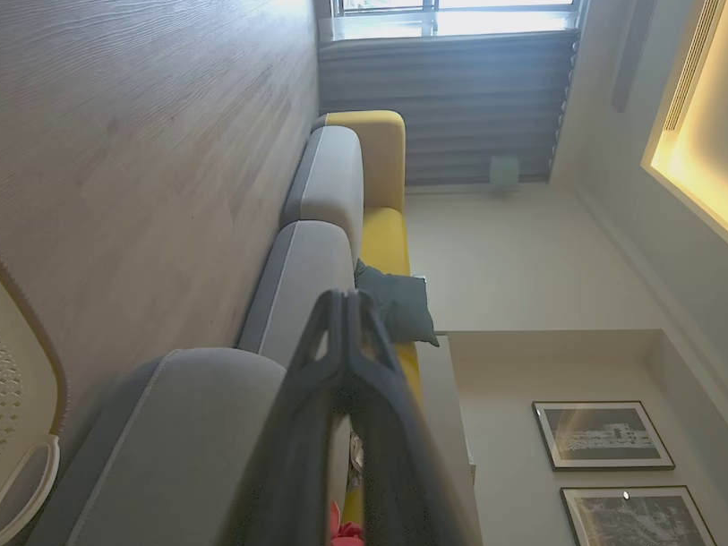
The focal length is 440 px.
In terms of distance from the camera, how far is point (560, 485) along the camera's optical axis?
81.38 inches

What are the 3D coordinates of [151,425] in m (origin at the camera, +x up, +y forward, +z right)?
(-0.221, 0.632, -0.307)

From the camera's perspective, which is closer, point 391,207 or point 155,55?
point 155,55

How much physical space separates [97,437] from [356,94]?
3.180m

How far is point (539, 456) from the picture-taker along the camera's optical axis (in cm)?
218.5

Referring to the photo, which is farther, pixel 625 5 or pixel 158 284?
pixel 625 5

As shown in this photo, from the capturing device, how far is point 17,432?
17.30 inches

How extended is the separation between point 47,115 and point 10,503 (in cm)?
51.7

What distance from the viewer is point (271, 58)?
1.875 meters

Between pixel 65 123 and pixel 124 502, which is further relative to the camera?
pixel 65 123

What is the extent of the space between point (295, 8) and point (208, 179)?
67.87 inches

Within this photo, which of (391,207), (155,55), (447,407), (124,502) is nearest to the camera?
(124,502)

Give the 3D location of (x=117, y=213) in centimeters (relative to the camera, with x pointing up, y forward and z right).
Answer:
(11.1, 79.3, -45.8)

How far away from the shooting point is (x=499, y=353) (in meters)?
2.537

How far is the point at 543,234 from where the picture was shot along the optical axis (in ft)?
10.246

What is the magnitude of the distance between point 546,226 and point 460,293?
1.034 metres

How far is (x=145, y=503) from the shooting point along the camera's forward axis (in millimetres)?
543

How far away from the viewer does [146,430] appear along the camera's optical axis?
625 mm

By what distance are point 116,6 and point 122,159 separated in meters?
0.284

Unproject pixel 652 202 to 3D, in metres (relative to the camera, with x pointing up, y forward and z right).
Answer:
(0.456, 2.801, 1.867)

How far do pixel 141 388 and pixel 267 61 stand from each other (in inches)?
60.71

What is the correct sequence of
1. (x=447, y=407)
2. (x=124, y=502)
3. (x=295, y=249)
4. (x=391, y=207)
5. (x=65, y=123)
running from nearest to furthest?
(x=124, y=502) < (x=65, y=123) < (x=295, y=249) < (x=447, y=407) < (x=391, y=207)

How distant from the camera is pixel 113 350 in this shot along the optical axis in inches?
31.24
